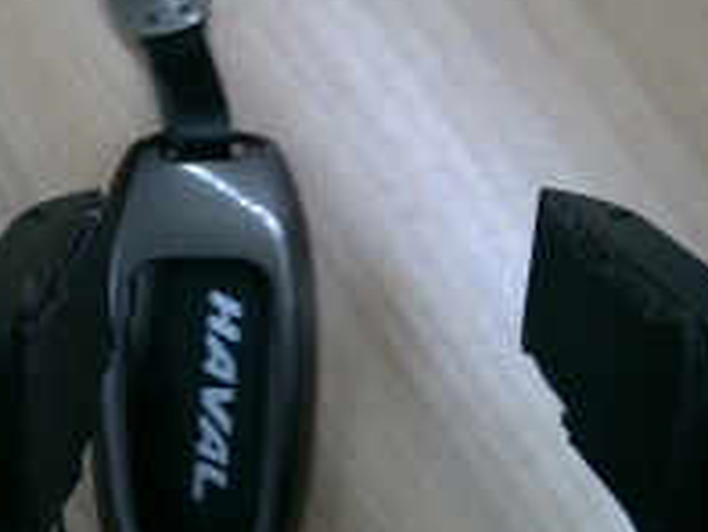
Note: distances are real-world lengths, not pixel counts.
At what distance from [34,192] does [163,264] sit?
0.119 ft

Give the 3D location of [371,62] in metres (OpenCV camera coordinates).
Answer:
(0.003, -0.042, 0.159)

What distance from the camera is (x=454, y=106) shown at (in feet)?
0.526

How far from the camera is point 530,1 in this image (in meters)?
0.163

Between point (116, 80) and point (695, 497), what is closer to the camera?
point (695, 497)

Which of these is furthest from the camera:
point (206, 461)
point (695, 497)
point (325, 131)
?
point (325, 131)

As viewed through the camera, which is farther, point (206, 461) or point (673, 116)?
point (673, 116)

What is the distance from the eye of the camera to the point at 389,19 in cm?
16.0

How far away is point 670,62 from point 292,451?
0.355ft

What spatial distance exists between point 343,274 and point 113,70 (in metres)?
0.063

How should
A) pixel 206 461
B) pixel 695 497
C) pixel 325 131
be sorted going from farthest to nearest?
pixel 325 131, pixel 206 461, pixel 695 497

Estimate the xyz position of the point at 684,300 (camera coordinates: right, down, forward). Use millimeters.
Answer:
(30, 3, 77)

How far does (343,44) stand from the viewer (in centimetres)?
15.8

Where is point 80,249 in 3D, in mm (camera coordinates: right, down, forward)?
(-28, -2, 76)

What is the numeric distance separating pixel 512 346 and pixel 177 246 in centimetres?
6.9

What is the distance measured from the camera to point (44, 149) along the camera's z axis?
0.152m

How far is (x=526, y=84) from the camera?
0.162 meters

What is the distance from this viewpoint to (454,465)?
0.518 feet

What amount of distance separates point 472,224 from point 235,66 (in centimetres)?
5.8

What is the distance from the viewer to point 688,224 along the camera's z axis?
0.164m

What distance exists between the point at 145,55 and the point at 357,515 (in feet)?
0.330

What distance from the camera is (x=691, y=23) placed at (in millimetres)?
166

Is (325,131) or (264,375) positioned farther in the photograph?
(325,131)
